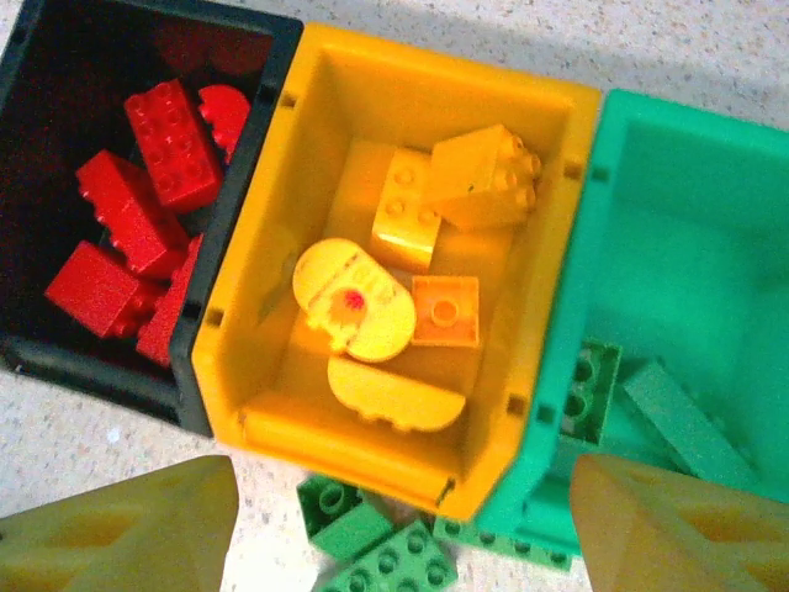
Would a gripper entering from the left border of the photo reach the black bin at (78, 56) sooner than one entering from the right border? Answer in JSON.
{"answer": "yes"}
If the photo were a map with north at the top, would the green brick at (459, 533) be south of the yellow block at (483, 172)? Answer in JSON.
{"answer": "yes"}
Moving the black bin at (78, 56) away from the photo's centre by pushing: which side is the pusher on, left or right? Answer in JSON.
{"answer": "right"}
